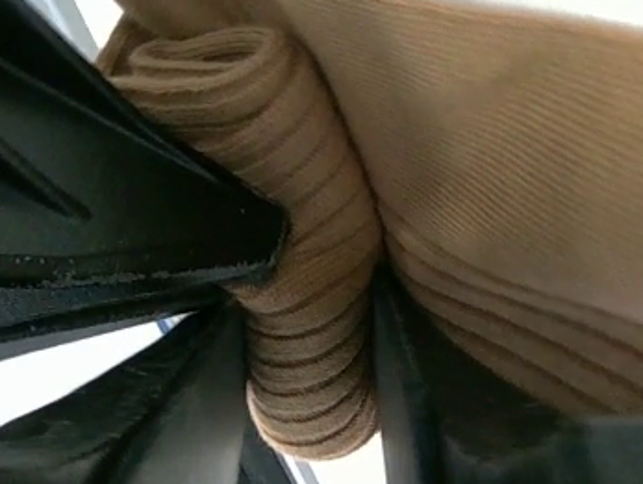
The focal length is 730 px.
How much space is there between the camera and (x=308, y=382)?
0.134m

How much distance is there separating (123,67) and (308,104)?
3.9 cm

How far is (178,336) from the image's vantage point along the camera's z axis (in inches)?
4.34

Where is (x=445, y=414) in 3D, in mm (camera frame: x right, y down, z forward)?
(13, 18, 79)

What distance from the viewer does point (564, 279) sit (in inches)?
3.89

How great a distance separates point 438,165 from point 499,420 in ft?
0.140

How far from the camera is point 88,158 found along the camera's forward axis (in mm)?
106

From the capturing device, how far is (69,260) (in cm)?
9.3

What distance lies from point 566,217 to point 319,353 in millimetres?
54

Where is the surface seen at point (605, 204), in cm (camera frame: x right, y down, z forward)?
(3.5, -0.5, 9.0)

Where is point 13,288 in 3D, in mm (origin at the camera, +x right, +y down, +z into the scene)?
(-36, 5, 86)

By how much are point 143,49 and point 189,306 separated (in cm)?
4.8

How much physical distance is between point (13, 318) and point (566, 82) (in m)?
0.072

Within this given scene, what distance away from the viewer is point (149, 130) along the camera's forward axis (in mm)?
114

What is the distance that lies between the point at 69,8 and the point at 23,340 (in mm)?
142

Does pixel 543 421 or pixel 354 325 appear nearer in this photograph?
pixel 543 421

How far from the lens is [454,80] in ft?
0.321

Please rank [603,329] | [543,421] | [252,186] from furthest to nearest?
[252,186] > [603,329] > [543,421]

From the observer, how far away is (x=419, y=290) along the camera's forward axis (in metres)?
0.123

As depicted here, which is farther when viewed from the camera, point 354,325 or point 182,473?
point 354,325

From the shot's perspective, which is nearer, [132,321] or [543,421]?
[543,421]

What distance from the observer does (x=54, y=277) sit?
9.0 centimetres

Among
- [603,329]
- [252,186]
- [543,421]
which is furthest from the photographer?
[252,186]
